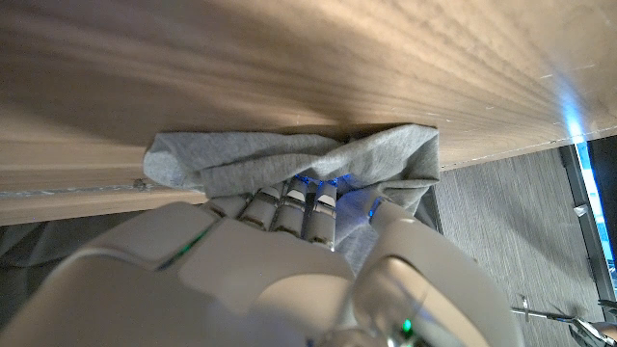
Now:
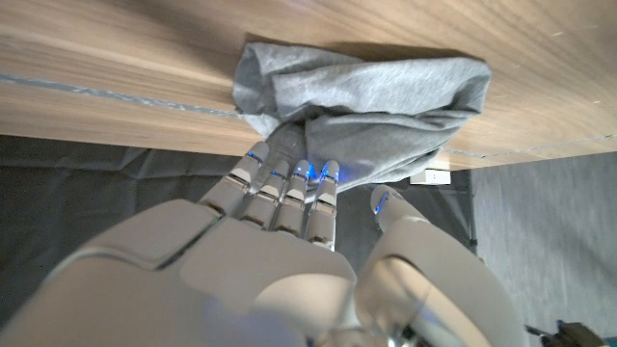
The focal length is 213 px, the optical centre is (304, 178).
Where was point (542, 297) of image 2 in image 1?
[504, 274]
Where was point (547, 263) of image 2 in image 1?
[503, 242]
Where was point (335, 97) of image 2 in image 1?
hidden
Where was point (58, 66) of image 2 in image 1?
out of view
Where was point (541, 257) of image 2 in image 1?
[498, 238]
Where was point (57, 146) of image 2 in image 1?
out of view
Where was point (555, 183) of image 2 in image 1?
[499, 169]
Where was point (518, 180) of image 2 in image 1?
[469, 171]
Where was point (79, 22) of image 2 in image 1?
out of view
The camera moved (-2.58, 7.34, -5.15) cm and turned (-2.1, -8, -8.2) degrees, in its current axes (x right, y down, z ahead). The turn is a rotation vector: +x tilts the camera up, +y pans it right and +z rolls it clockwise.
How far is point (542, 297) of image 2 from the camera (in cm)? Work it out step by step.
Match in image 1: (504, 274)
Lens distortion: small, but non-square pixels can throw off triangulation
Depth: about 138.2 cm
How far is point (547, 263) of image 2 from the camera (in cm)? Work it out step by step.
Match in image 1: (503, 242)
Lens distortion: small, but non-square pixels can throw off triangulation
Depth: about 138.2 cm
